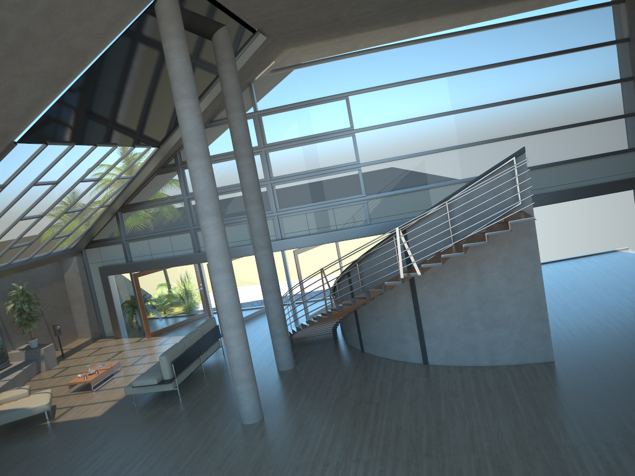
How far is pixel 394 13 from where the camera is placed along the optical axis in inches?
500

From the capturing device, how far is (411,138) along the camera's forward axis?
14298 millimetres

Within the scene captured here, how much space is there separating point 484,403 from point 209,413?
475 cm

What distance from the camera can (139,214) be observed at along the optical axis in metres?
16.2

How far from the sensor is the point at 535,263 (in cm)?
910

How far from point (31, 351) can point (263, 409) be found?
854 centimetres

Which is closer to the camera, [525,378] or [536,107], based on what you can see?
[525,378]

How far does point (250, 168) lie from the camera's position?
1086 centimetres

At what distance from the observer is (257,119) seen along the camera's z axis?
48.2 feet

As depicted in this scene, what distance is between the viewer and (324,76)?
14316mm

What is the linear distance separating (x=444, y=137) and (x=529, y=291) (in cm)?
617

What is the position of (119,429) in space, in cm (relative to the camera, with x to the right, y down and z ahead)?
(-353, 342, 983)

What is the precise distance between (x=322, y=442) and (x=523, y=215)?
4450mm

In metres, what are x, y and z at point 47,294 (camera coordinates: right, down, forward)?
(-8.26, 1.74, 16.83)

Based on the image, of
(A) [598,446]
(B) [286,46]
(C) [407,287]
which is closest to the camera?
(A) [598,446]

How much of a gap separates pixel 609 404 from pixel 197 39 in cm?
908

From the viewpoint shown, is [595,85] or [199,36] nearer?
[199,36]

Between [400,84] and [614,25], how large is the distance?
5563 millimetres

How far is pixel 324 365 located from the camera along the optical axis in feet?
36.6

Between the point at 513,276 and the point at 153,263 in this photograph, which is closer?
the point at 513,276

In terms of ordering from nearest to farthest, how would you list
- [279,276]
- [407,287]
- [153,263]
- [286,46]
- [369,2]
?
[407,287] < [369,2] < [286,46] < [153,263] < [279,276]

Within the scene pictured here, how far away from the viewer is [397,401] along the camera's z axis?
8.85 m

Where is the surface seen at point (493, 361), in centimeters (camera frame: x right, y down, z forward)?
(306, 215, 954)
